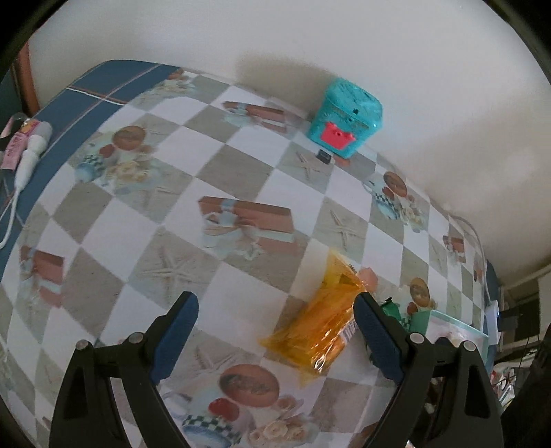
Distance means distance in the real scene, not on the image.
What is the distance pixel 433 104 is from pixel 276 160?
258 mm

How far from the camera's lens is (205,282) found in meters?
0.168

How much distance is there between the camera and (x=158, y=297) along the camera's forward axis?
15.1 cm

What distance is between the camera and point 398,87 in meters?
0.208

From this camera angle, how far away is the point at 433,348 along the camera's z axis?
5.7 centimetres

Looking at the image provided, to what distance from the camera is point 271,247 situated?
197 mm

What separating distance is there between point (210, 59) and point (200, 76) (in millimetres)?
39

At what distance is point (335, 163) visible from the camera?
27.2 centimetres

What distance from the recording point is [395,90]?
21.4cm

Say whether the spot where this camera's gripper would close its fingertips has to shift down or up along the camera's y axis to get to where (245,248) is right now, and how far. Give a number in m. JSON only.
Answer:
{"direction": "up", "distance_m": 0.024}

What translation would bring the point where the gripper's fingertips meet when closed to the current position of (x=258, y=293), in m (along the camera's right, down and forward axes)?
(-0.014, 0.014, 0.047)

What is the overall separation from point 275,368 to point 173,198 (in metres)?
0.182

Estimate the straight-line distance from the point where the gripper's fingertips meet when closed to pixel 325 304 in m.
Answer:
0.045

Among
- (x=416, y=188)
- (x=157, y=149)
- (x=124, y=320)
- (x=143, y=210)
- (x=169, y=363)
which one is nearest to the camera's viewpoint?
(x=169, y=363)

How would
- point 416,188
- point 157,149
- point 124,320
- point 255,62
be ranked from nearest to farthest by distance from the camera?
point 124,320 → point 157,149 → point 255,62 → point 416,188

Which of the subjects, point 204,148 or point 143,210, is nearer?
point 143,210

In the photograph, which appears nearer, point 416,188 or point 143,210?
point 143,210

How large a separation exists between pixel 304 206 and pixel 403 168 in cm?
23.6

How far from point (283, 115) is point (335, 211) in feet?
0.555

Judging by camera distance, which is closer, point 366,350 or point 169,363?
point 169,363

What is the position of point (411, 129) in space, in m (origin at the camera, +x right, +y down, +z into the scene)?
(0.217, -0.171, 0.251)

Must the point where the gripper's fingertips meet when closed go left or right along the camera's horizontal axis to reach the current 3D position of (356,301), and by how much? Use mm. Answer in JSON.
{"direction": "right", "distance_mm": 45}

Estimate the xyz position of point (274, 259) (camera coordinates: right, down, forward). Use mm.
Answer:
(0, 20, 194)

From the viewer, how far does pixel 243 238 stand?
0.192 meters

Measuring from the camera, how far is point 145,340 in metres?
0.065

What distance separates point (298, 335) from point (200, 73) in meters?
0.409

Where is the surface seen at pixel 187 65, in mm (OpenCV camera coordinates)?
(-163, -320, 272)
